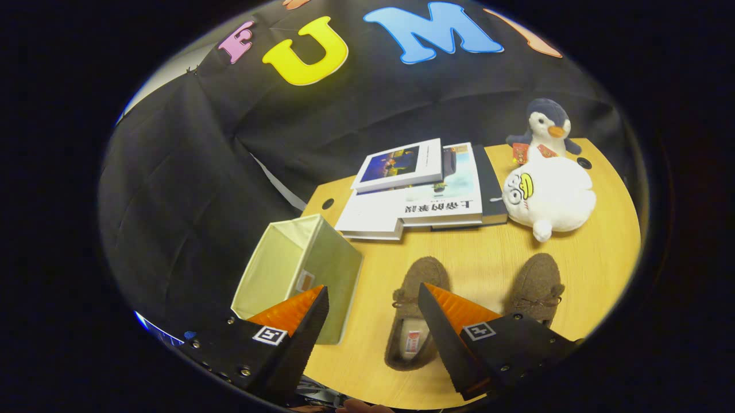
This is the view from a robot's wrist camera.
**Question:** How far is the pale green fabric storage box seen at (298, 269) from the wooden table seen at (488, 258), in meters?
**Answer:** Just about 0.321 m.

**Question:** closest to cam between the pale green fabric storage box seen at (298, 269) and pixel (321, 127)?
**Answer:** Going with the pale green fabric storage box seen at (298, 269).

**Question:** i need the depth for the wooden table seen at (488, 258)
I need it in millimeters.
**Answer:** I'd estimate 283 mm.

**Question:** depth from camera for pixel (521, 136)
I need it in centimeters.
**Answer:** It's roughly 27.0 cm from the lens.

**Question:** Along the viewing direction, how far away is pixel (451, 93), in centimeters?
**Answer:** Somewhere near 40.6 cm.

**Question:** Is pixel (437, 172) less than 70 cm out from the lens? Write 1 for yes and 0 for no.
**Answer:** 1

